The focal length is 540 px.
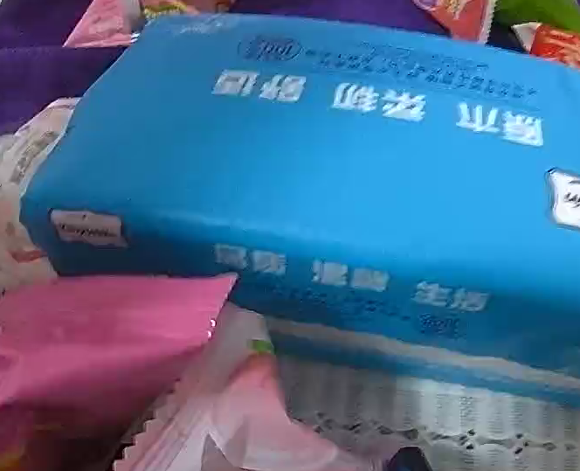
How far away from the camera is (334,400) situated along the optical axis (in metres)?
0.14

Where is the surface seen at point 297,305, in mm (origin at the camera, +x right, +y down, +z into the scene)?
(2, 15, 119)

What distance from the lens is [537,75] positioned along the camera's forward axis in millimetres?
131

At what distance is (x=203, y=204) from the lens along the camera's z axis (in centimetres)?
10.8

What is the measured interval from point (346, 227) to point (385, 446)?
0.208ft

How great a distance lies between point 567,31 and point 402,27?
0.266 feet

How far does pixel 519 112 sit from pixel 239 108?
6.6 centimetres

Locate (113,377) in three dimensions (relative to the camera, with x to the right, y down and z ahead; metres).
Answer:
(-0.028, 0.022, 0.081)

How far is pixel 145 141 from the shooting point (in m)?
0.12

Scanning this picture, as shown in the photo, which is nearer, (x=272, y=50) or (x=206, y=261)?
(x=206, y=261)

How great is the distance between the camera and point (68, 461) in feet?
0.27

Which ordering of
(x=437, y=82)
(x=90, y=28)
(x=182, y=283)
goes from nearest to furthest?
(x=182, y=283), (x=437, y=82), (x=90, y=28)

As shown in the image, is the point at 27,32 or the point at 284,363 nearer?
the point at 284,363

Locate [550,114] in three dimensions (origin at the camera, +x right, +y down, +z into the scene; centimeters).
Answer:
(6.4, -3.2, 12.0)

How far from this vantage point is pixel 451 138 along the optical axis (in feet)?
0.37

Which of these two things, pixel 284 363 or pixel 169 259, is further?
pixel 284 363

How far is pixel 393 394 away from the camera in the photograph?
5.47 inches

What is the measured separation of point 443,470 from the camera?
0.12 metres

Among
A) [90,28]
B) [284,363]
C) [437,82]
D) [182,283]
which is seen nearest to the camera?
[182,283]

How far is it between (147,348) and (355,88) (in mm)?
77

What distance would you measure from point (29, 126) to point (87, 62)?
0.03m

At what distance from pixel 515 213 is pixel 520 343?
0.03m

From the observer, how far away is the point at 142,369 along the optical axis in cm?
8.2
